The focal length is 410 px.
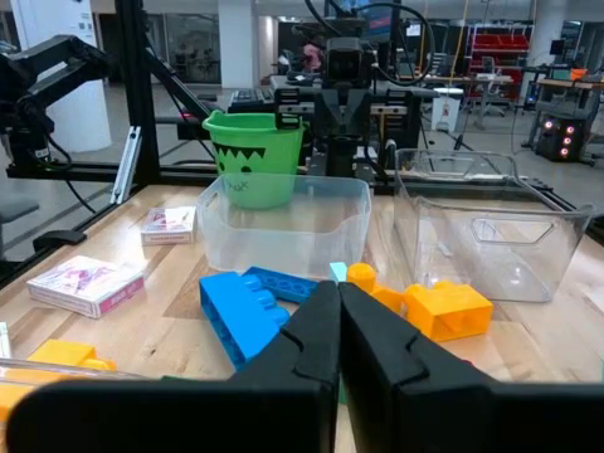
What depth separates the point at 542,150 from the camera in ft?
16.648

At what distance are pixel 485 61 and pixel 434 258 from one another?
532.0 centimetres

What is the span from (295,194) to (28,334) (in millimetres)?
381

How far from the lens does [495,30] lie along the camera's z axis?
4801mm

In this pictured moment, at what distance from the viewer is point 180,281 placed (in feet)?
1.490

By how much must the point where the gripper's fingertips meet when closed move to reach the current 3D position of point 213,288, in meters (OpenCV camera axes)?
(-0.093, 0.039, 0.274)

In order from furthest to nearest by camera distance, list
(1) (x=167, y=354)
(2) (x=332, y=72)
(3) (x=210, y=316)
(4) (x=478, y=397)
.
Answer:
(2) (x=332, y=72)
(3) (x=210, y=316)
(1) (x=167, y=354)
(4) (x=478, y=397)

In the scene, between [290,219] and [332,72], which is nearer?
[332,72]

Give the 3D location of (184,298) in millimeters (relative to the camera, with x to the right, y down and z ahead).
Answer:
(-122, 75, 423)

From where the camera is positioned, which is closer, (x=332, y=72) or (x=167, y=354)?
(x=167, y=354)

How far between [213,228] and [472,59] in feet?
17.667

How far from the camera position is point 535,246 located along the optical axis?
402 millimetres

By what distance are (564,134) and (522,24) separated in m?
1.372

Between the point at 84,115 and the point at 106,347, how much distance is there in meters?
4.516

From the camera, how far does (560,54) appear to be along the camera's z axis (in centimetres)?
478.2

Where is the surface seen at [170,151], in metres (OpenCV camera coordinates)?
(-0.306, -0.174, 0.949)

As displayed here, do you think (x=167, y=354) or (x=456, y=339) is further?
(x=456, y=339)

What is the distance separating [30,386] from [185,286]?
193mm

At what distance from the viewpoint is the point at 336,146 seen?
715mm

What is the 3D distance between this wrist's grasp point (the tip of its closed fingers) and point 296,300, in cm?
31.6

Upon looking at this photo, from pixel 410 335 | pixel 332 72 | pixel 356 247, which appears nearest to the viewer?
pixel 410 335

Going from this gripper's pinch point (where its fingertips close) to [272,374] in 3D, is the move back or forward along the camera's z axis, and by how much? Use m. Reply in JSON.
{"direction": "back", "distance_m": 0.050}

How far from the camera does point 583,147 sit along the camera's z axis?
4866 millimetres

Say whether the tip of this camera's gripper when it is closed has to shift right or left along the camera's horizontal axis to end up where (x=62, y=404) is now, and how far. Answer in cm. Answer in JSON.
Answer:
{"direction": "left", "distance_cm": 3.1}

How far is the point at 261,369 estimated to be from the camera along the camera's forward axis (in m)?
0.061

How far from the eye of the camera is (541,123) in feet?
16.505

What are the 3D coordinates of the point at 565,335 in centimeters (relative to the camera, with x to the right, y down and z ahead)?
(25.1, 10.4, 38.8)
